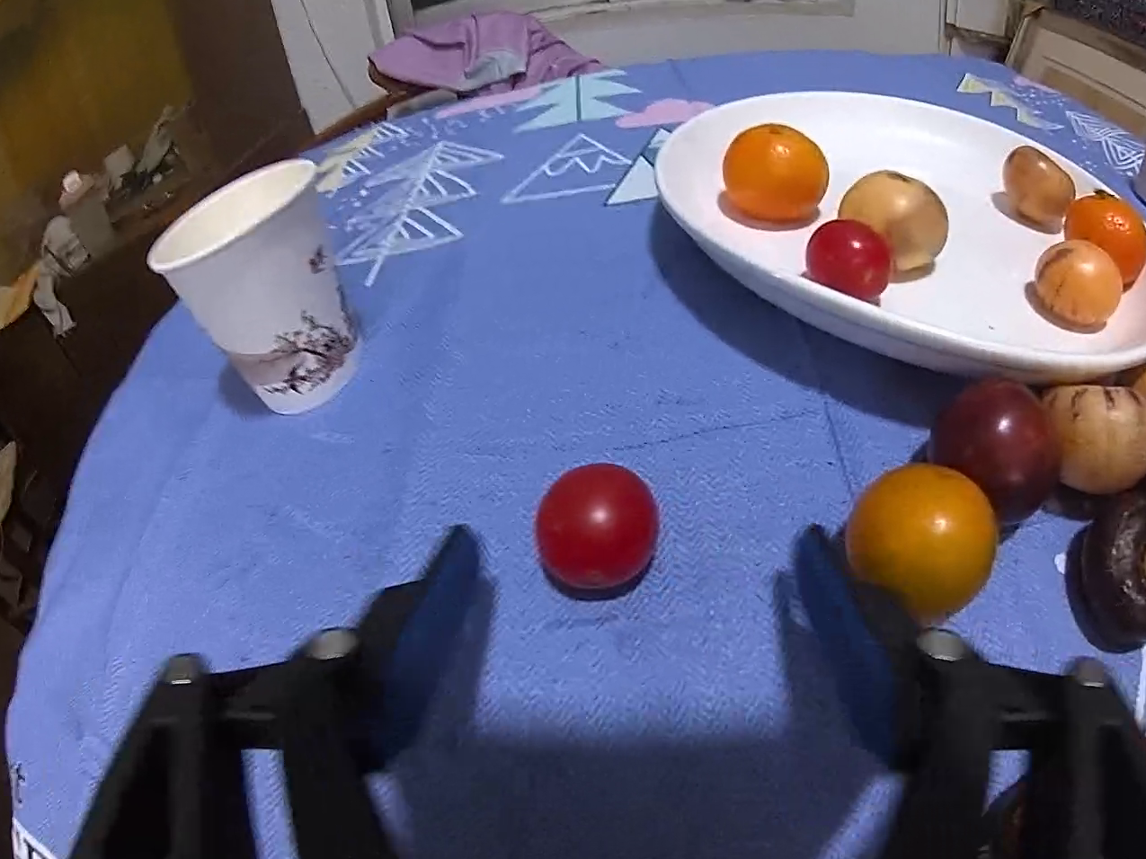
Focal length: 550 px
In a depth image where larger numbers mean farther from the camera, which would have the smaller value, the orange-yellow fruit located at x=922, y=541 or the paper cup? The orange-yellow fruit
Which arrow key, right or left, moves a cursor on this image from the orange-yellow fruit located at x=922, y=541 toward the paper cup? Left
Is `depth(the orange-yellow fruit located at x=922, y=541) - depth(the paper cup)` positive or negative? Negative
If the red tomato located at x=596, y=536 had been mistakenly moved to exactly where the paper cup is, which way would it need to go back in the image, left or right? Right
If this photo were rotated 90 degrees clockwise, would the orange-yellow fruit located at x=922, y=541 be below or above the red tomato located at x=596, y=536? Below
